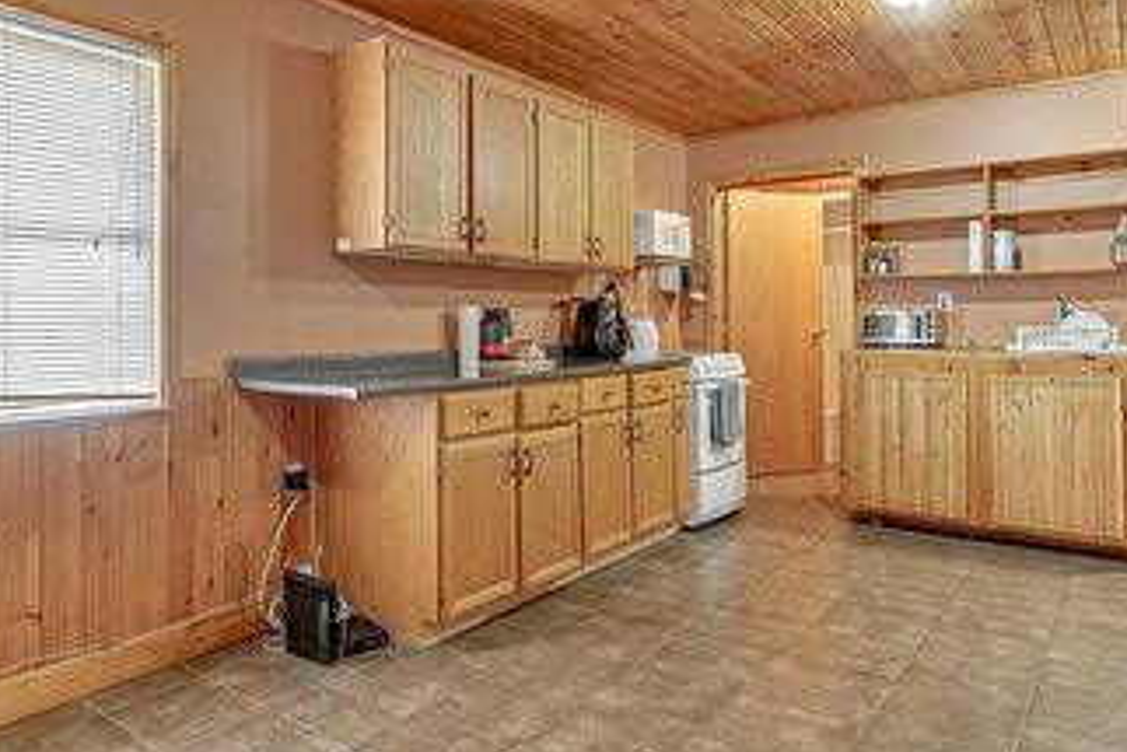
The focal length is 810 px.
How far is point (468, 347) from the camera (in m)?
3.819
